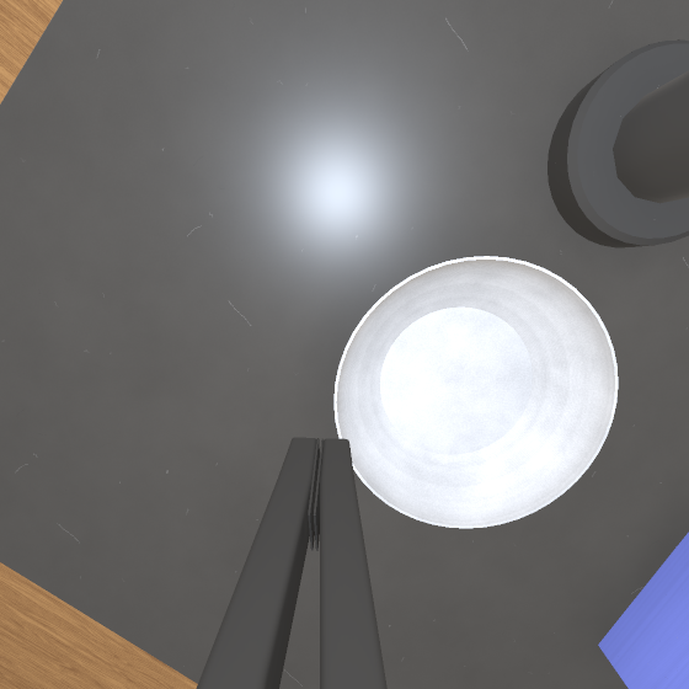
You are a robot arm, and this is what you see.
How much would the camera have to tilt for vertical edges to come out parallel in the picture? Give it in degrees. 79
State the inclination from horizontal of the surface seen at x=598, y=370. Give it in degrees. 62
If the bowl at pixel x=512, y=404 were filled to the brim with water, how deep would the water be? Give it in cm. 3
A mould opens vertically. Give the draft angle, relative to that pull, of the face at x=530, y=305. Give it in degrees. 43
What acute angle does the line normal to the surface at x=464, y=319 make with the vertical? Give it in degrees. 0
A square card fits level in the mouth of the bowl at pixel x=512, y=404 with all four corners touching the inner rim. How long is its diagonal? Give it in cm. 13
